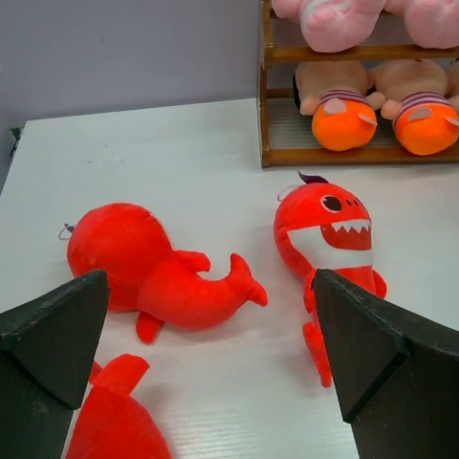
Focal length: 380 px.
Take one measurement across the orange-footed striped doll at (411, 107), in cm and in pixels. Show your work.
Physical size: about 10.1 cm
Edge pixels: (392, 121), (448, 82)
Size in pixels = sqrt((448 - 392)^2 + (121 - 82)^2) = 68 px
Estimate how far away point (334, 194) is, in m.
0.407
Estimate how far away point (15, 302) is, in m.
0.449
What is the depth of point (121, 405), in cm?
30.8
